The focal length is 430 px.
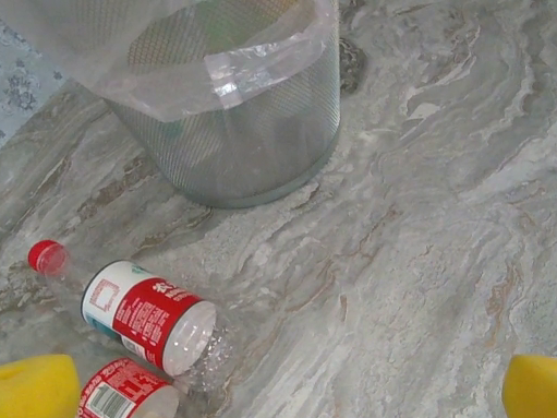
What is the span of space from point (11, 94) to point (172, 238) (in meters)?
0.333

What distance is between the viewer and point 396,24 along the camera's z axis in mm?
550

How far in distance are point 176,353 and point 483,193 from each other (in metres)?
0.303

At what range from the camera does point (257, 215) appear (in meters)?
0.430

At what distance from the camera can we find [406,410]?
12.11 inches

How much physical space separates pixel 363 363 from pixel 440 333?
0.216ft

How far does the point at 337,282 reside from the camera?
373 millimetres

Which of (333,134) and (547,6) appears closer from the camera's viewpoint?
(333,134)

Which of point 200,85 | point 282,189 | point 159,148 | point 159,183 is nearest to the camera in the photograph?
point 200,85

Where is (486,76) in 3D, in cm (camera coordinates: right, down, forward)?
(23.0, -14.6, 47.1)

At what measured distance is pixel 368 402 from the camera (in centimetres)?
31.6

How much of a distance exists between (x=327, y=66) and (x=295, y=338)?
0.743 feet

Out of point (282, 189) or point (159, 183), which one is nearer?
point (282, 189)

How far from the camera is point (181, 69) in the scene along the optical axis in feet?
0.851

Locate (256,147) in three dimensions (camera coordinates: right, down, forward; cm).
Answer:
(-1.8, -5.1, 35.8)

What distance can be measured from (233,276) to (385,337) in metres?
0.145

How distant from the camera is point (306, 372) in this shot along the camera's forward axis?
0.337 metres

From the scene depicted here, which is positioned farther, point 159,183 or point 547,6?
point 547,6

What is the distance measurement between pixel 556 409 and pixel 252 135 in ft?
0.968

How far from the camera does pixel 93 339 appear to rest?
0.390 metres

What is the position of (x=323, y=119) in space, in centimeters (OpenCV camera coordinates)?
(4.2, -8.4, 40.3)

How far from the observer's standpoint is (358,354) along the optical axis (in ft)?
1.105

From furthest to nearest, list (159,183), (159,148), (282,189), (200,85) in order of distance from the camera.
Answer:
1. (159,183)
2. (282,189)
3. (159,148)
4. (200,85)
